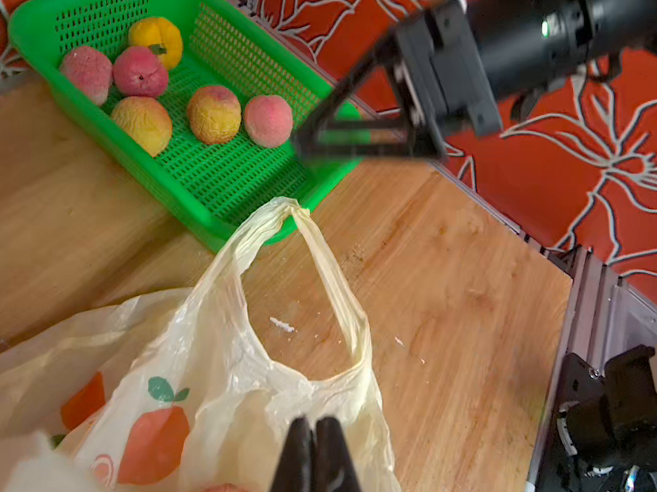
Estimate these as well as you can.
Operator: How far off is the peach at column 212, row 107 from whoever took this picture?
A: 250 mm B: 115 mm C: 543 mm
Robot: C
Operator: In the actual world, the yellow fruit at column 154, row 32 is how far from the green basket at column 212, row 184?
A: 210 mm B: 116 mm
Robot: A
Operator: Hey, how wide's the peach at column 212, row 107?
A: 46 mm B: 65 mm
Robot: B
